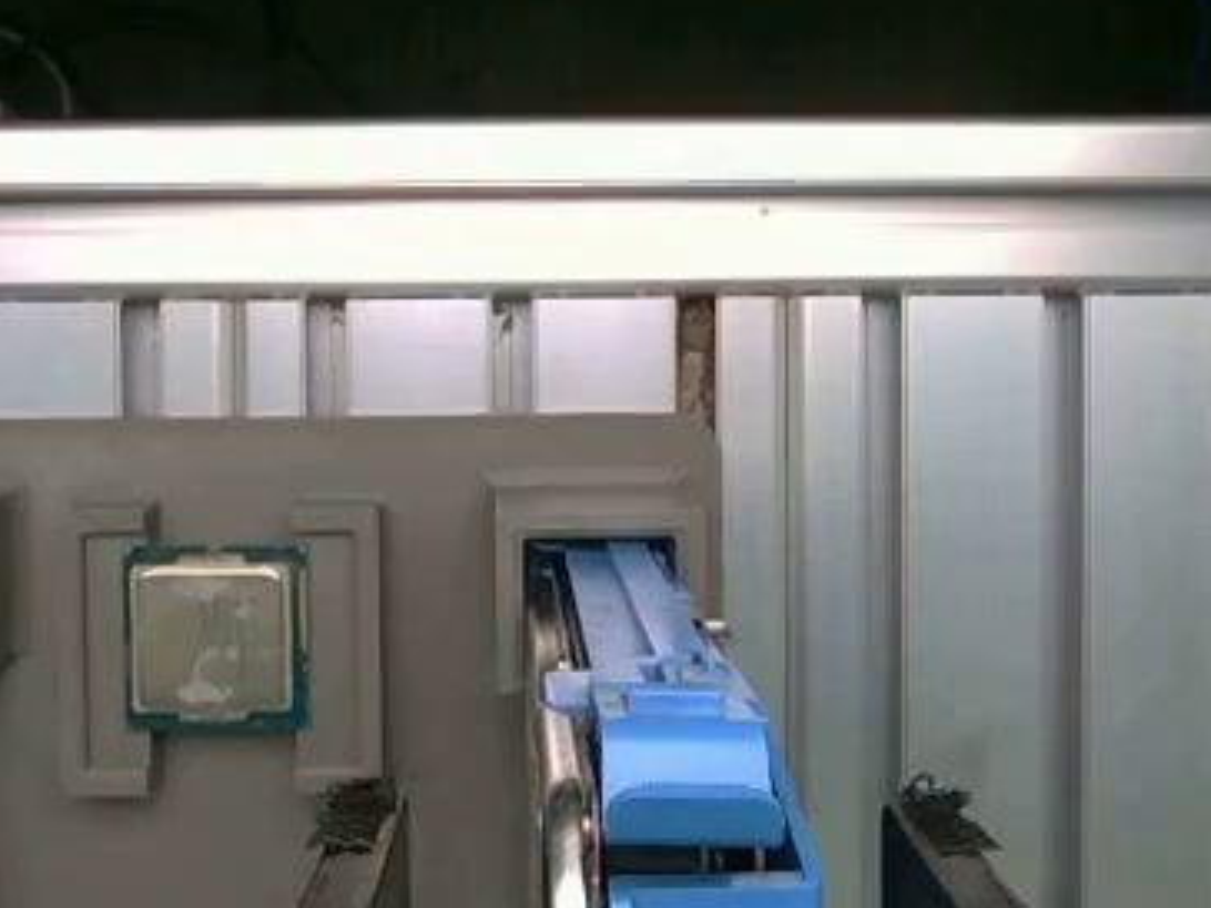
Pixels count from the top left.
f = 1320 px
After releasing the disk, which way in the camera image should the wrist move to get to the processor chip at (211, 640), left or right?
Left.

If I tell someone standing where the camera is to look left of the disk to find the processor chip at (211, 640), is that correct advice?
Yes.

